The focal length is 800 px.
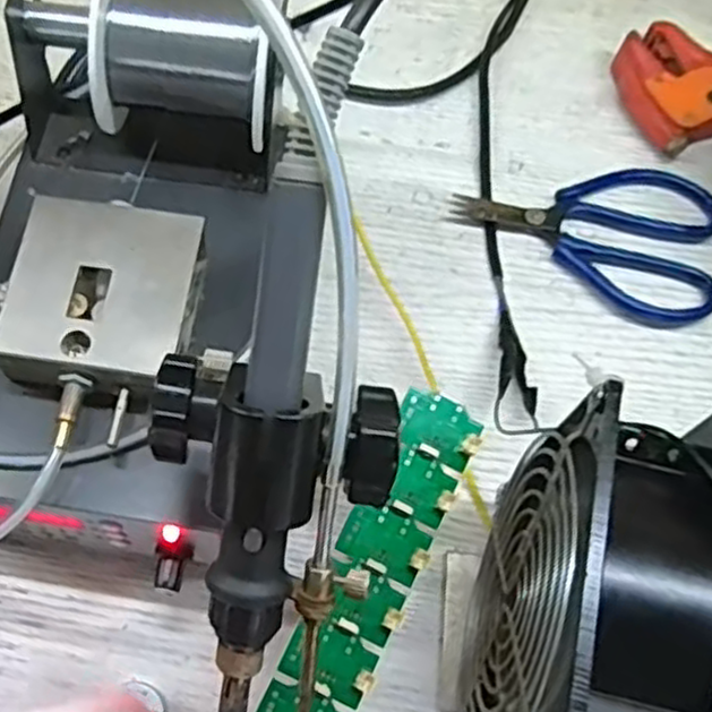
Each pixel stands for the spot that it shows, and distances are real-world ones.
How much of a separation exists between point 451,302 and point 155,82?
17.3 centimetres

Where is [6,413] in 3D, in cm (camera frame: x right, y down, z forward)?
(-12.9, 2.1, 27.7)

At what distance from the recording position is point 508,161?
0.443 m

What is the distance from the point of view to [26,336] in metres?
0.263

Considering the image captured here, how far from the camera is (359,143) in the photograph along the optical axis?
0.435 meters

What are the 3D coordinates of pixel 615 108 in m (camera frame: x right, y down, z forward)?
(0.130, -0.126, 0.464)

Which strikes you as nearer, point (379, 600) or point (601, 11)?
point (379, 600)

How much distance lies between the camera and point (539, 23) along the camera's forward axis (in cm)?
48.6

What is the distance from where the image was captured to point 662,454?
25.1 cm

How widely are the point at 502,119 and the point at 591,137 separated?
0.152ft

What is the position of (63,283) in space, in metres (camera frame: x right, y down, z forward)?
(-0.103, -0.025, 0.272)

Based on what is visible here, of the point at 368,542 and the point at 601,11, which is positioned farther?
the point at 601,11

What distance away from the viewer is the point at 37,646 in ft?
0.990

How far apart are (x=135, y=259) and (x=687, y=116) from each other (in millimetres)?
296

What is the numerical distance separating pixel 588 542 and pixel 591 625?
0.022m

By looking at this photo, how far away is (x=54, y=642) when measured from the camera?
0.303 meters

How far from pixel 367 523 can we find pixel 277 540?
0.262ft

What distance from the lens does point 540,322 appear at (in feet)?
1.316

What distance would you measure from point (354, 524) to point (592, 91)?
0.302 metres

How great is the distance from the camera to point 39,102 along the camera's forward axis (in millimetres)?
323
